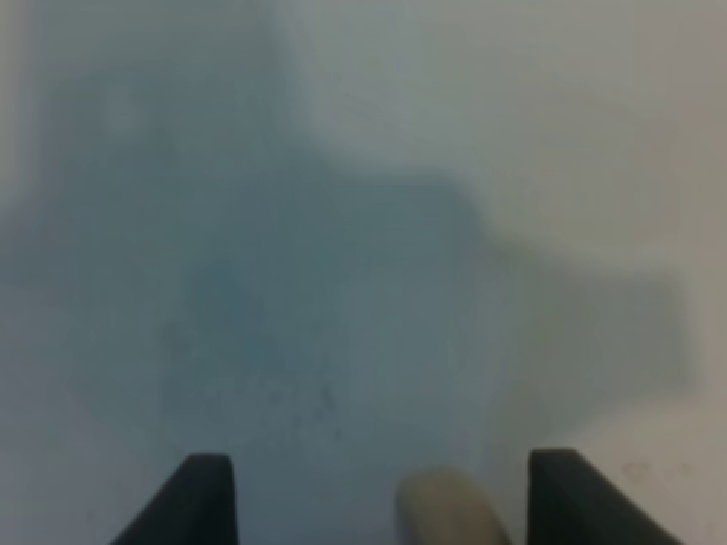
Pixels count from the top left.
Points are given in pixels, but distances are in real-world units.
Prompt: What's the spatial distance between the spot at pixel <672, 350> and the spot at pixel <512, 403>?
Response: 1.5 inches

Prompt: Please estimate how far the spot at pixel <710, 34> lies from the spot at pixel <631, 122>.
Response: 1.2 inches

Prompt: Estimate the camera's range to the spot at pixel <701, 524>.
Response: 7.9 inches

Prompt: Tell me the distance between the camera and the spot at pixel <631, 122>.
Response: 8.5 inches

Prompt: how far away is the spot at pixel <672, 350> from the camera in this shot
Response: 8.1 inches

Prompt: From this vantage point, how far off is the spot at pixel <512, 403>?
Response: 7.9 inches

Prompt: Is the camera more than 20 inches away from the spot at pixel <503, 96>?
Response: nope

Prompt: please estimate depth for the spot at pixel <710, 34>
Response: 8.7 inches

